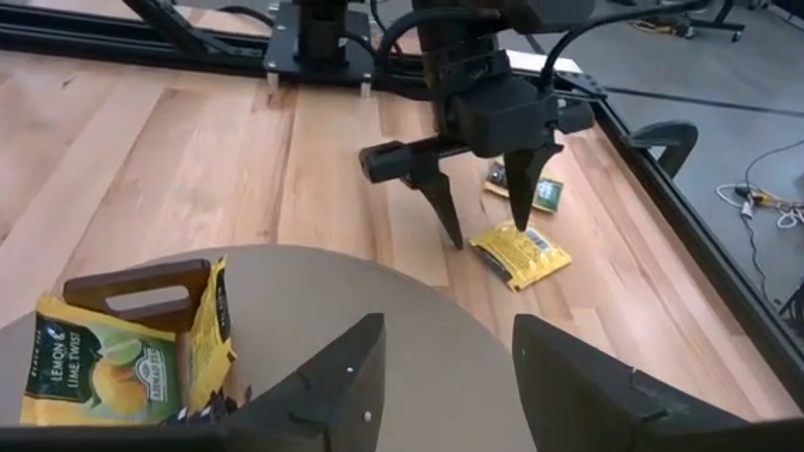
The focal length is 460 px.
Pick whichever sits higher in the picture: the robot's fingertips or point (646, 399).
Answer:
the robot's fingertips
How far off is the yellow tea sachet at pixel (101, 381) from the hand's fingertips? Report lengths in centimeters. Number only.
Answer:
19.0
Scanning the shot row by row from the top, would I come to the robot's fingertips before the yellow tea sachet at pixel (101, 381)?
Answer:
yes
